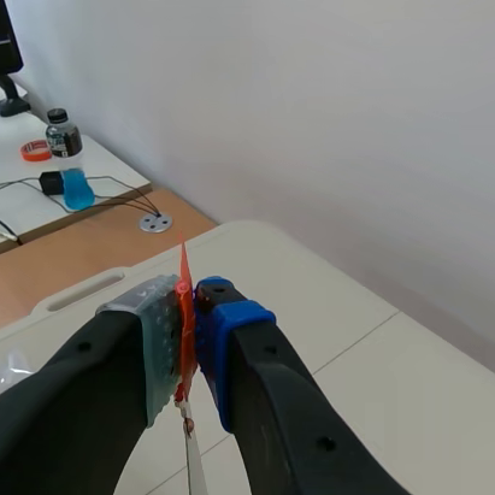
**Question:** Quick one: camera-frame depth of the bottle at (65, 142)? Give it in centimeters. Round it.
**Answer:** 99

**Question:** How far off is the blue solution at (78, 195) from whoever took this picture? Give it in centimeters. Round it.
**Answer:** 108

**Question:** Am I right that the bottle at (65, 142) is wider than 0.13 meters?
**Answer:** no

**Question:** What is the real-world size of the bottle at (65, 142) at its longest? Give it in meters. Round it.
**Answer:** 0.10

